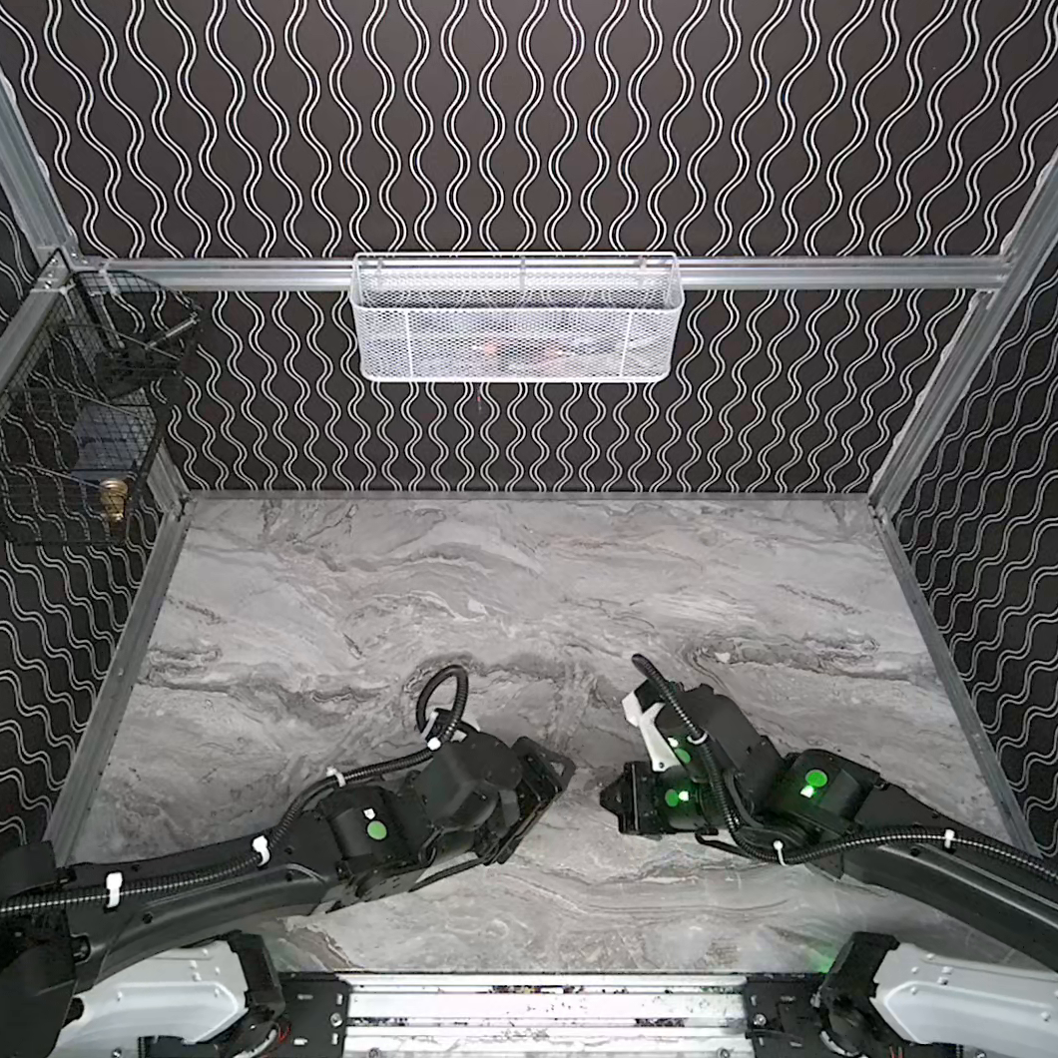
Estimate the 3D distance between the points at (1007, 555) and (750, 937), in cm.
58.9
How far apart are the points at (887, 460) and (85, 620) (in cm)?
123.3
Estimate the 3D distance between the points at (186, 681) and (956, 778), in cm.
100.0
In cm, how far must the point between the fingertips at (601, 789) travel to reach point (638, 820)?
11.1
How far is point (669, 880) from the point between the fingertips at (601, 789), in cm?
16.1
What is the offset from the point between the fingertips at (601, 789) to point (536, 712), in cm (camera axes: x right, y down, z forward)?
-5.7, -4.7, 18.8
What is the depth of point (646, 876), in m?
0.853
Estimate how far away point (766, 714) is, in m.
0.978
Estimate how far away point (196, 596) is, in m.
1.094
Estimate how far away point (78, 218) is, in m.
0.913
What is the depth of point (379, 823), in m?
0.576
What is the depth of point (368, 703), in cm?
99.0
